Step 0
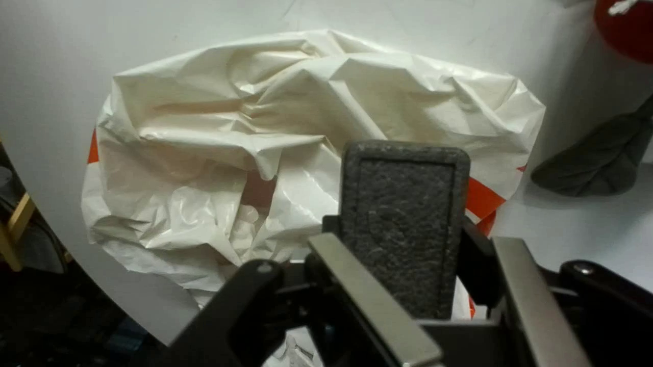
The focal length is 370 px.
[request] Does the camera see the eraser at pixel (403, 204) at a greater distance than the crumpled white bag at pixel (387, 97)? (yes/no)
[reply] No
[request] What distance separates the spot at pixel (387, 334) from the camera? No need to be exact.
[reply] 78 millimetres
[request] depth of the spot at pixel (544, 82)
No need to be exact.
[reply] 253 millimetres
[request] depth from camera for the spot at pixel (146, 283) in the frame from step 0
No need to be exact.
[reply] 505 millimetres
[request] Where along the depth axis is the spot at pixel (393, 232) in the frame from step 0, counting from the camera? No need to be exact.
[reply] 150 millimetres
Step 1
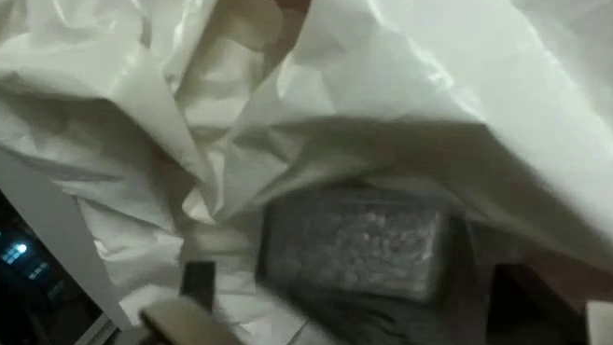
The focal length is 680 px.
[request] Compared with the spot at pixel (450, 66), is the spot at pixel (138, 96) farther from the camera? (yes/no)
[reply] Yes
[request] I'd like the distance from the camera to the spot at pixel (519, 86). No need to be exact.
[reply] 145 millimetres
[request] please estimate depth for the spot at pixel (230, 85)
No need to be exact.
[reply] 206 millimetres
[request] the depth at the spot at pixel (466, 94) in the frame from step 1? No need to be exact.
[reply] 145 millimetres
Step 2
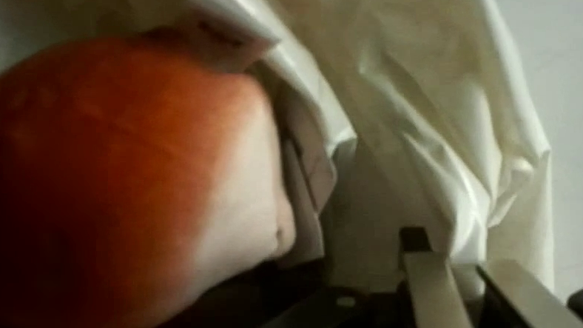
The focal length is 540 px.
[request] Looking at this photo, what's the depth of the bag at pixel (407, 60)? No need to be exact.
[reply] 139 millimetres
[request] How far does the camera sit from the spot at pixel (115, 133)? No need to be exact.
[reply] 114 millimetres
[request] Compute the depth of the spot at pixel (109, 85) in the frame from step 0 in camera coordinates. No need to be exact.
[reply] 350 millimetres
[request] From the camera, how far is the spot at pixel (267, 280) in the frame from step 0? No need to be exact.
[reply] 106 millimetres
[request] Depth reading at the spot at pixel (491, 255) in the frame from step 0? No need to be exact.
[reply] 132 millimetres
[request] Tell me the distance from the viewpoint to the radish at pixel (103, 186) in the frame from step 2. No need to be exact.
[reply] 112 millimetres
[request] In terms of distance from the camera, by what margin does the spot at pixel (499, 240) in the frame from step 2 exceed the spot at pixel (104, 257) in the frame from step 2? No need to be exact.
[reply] 40 millimetres
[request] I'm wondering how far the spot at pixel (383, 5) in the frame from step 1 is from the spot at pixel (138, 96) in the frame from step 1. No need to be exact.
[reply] 66 millimetres
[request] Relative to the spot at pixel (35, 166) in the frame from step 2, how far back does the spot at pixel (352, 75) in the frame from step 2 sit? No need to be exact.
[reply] 29 millimetres
